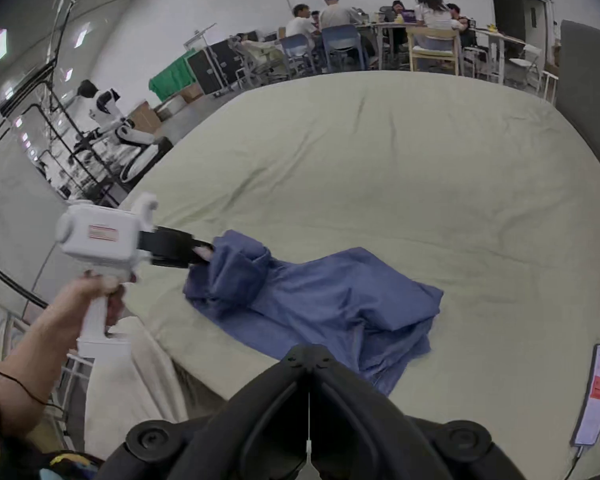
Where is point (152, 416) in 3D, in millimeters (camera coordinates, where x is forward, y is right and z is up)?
(251, -258, -295)

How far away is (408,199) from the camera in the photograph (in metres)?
0.387

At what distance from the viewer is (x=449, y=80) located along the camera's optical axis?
0.729 metres

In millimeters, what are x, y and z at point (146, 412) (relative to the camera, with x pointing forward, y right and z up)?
(253, -274, -292)

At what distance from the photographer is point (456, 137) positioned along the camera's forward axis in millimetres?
459

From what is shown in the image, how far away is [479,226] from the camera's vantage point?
30.8 cm

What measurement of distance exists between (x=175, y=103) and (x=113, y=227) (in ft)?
25.718

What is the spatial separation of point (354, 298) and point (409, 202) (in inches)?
9.00

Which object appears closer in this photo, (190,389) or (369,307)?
(369,307)

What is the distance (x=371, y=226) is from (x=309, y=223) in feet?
0.375

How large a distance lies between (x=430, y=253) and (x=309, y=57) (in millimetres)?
3700

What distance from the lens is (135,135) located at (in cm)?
195.6

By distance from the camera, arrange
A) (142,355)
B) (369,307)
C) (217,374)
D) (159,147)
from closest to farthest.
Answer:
(369,307) → (217,374) → (142,355) → (159,147)

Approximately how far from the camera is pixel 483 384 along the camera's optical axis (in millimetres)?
179

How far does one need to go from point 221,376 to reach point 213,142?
0.898 m

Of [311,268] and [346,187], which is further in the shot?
[346,187]

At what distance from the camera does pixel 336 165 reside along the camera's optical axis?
510 millimetres

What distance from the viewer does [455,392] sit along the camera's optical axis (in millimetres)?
189

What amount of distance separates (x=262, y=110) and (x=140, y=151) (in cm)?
217.2

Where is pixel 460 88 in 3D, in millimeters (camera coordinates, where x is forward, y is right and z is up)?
(655, 670, 665)

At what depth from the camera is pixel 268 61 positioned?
10.147 ft

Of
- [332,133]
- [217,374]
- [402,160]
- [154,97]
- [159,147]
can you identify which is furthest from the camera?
[154,97]

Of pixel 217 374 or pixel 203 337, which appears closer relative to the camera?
pixel 217 374
